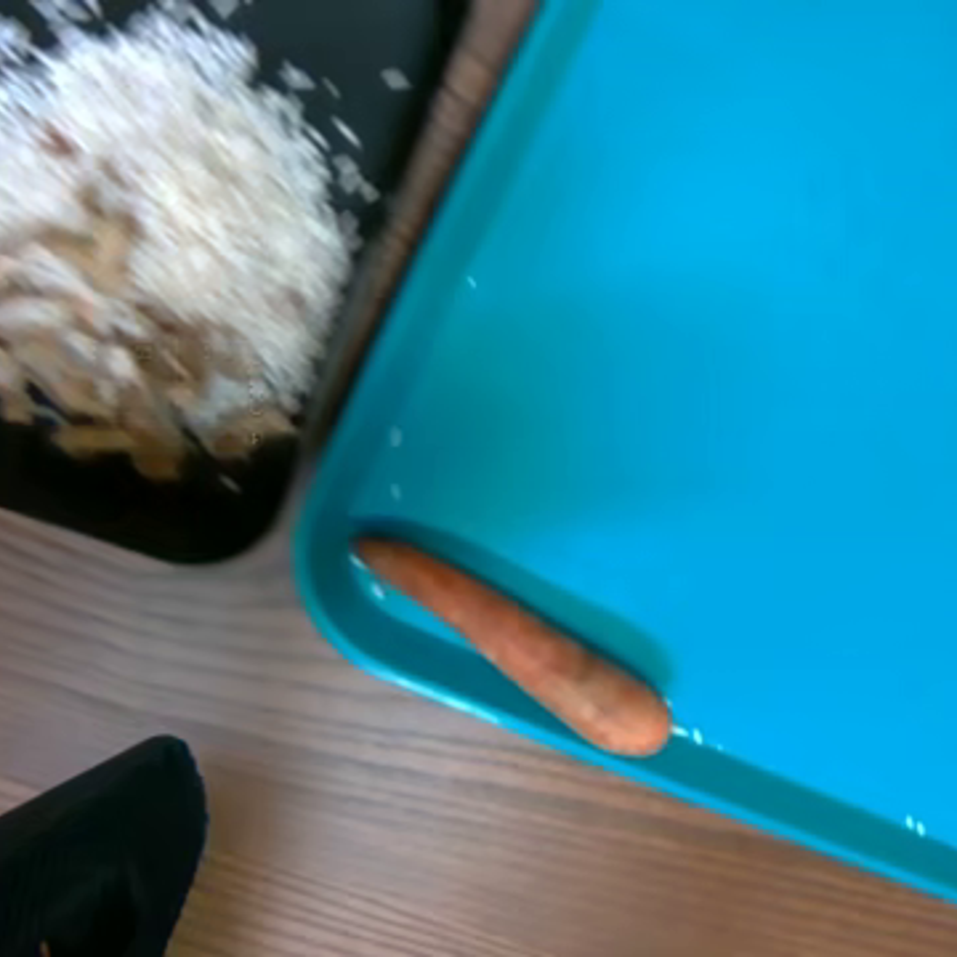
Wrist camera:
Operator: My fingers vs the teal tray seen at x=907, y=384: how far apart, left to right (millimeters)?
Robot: 104 to the right
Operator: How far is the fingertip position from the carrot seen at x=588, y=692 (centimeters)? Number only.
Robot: 19.1
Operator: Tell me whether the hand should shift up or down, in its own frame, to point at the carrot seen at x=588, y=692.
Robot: down
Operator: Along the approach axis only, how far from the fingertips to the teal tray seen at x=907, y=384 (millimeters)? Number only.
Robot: 211
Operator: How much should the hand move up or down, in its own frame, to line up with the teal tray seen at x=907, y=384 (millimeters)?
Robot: 29 down
